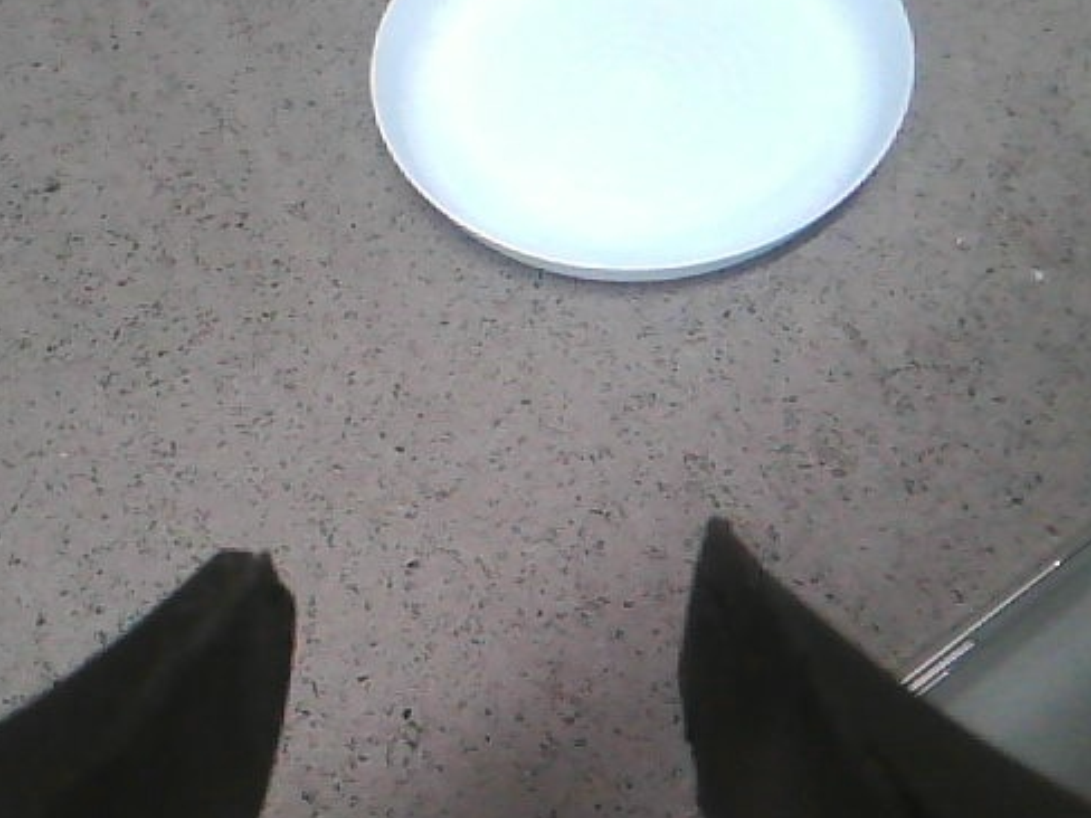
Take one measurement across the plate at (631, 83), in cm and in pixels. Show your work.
Physical size ≈ 18.1 cm
Opposite edges: (372, 87), (911, 87)
Size in pixels = 911 − 372 = 539 px
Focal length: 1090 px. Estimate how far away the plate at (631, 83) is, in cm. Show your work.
Distance = focal length × physical size / size in pixels = 1090 × 18.1 / 539 = 36.6 cm
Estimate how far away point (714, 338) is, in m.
0.34
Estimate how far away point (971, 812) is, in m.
0.07
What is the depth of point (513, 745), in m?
0.28
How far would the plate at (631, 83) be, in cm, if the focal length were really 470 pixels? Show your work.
Distance = focal length × physical size / size in pixels = 470 × 18.1 / 539 = 15.8 cm
